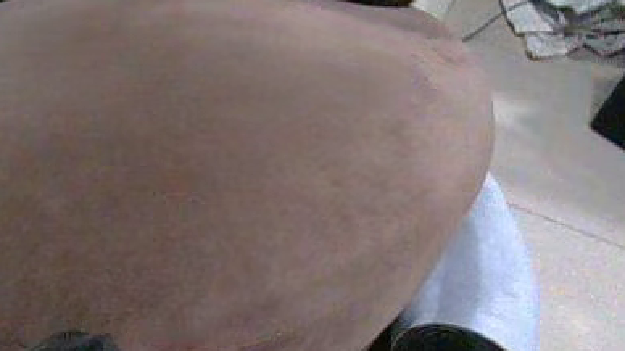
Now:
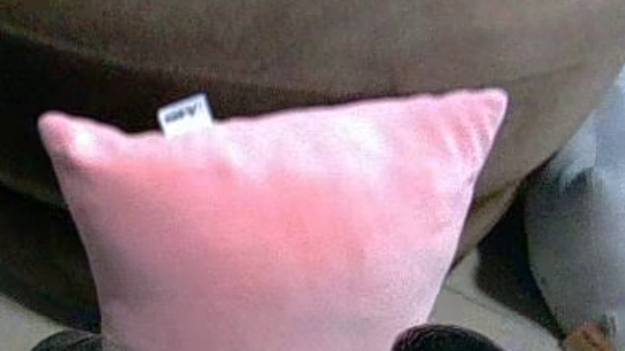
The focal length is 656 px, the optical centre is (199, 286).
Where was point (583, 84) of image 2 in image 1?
[397, 289]
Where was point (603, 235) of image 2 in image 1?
out of view
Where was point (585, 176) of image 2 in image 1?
hidden
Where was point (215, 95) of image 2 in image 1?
out of view
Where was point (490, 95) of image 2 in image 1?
out of view
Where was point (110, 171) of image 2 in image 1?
out of view
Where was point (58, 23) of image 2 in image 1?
out of view
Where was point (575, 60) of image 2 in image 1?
[380, 283]
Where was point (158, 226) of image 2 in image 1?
out of view
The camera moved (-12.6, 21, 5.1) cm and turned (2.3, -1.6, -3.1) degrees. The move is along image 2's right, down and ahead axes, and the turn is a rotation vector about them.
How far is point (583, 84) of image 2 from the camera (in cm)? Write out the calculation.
Same point in image 1: (397, 289)
Lens distortion: small
Corrected for the turn = (397, 289) rotated by (-2.3, 1.6, 3.1) degrees = (416, 327)
Disparity in y = 327 - 84 = 243 px
Pixels from centre = 327 - 286 = 41 px
Depth = (focal length * move down - pixels from centre * move ahead) / disparity = (656 * 21 - 41 * 5.1) / 243 = (13776 - 209.1) / 243 = 13566.9 / 243 = 55.8 cm
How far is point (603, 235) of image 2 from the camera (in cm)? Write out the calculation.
Same point in image 1: out of view, so can't triangulate
Depth: about 65.4 cm
